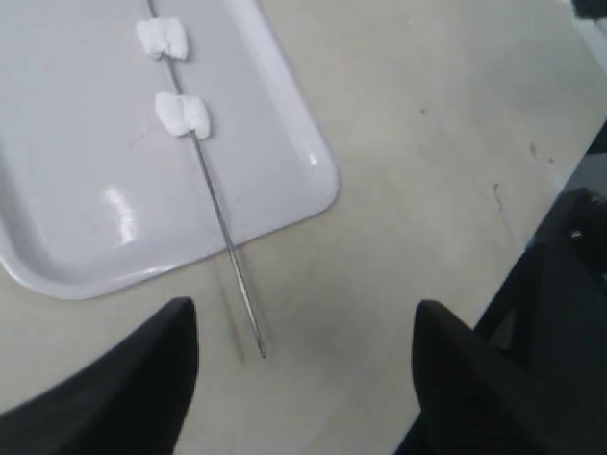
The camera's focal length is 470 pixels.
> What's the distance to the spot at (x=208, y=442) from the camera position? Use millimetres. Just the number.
219
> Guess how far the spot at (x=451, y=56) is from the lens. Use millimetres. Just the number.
471
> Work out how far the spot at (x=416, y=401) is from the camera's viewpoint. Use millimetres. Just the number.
297
